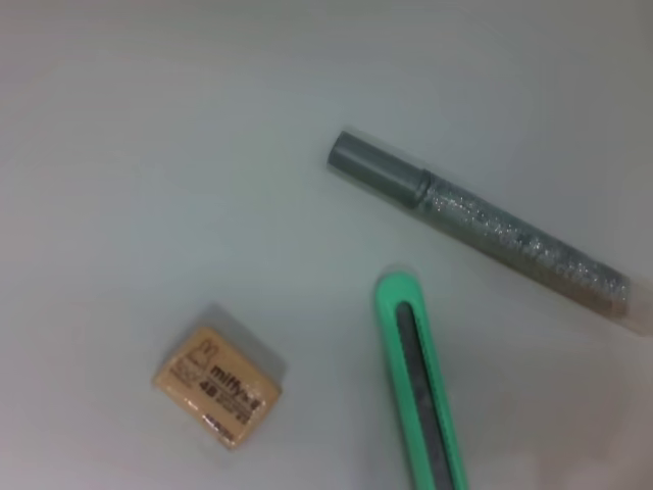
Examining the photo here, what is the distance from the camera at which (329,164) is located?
206mm

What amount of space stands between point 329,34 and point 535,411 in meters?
0.15

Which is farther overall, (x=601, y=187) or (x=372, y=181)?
(x=601, y=187)

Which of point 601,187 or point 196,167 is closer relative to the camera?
point 196,167

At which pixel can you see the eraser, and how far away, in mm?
[216, 386], 177 mm

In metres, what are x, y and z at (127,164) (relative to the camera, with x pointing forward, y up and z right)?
(0.192, 0.025, -0.064)

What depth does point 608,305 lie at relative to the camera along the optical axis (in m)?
0.21

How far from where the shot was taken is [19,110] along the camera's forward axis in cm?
18.8

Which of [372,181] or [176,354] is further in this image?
[372,181]

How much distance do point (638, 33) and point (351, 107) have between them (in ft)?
0.40

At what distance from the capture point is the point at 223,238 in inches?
7.67

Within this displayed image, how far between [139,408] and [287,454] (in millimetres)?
46

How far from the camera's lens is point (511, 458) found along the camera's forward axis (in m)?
0.20

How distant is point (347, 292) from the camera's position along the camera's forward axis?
20.1cm

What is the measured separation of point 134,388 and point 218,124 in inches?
3.38

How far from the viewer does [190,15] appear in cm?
20.4

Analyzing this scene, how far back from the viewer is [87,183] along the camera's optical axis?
189 millimetres

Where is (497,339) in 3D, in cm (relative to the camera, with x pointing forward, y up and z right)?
(20.9, -3.1, 5.5)
